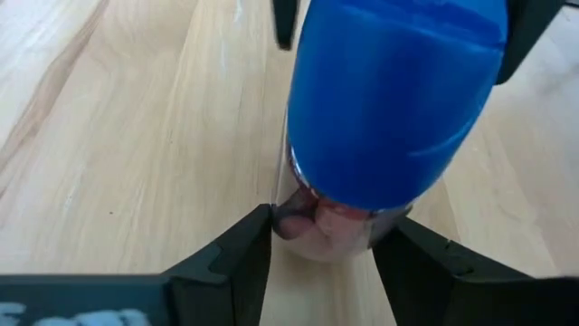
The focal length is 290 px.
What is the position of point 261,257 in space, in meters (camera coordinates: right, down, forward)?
(-0.008, 0.026, 0.082)

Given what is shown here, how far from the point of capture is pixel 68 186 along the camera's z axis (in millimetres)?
112

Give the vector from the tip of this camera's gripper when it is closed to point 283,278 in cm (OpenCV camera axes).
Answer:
(-1.3, 2.4, 0.1)

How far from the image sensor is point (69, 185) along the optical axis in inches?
4.44

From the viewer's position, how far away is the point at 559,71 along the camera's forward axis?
0.219 metres

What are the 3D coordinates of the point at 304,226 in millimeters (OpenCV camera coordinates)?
(4, 16, 77)

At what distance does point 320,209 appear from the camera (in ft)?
0.224

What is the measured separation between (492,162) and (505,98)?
0.061 metres

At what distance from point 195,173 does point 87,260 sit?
0.049 m

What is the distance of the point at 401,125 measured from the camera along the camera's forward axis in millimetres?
54

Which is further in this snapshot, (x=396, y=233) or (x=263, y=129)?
(x=263, y=129)

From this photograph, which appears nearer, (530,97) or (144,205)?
(144,205)

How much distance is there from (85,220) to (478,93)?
0.127 meters

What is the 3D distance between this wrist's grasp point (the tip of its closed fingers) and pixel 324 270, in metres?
0.024

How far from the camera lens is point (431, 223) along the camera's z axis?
0.439 ft

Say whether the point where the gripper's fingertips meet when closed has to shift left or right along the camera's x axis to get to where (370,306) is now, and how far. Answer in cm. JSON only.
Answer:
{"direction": "right", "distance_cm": 2.0}

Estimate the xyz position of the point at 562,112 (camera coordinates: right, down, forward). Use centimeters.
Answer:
(18.2, -3.5, 19.4)

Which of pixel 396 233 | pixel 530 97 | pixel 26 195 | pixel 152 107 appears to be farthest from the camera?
pixel 530 97

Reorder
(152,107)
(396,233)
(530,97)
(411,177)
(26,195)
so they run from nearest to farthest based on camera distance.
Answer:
1. (411,177)
2. (396,233)
3. (26,195)
4. (152,107)
5. (530,97)

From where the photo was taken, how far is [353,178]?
6.0 centimetres

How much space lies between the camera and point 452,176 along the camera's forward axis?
0.492ft

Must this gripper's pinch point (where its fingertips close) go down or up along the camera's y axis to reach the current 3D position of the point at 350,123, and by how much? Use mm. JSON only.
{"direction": "up", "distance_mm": 26}

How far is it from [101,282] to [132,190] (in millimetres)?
92

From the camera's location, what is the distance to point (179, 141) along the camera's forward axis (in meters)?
0.131

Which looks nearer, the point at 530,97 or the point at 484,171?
the point at 484,171

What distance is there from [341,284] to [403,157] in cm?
7.4

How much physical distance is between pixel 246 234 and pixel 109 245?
0.061 meters
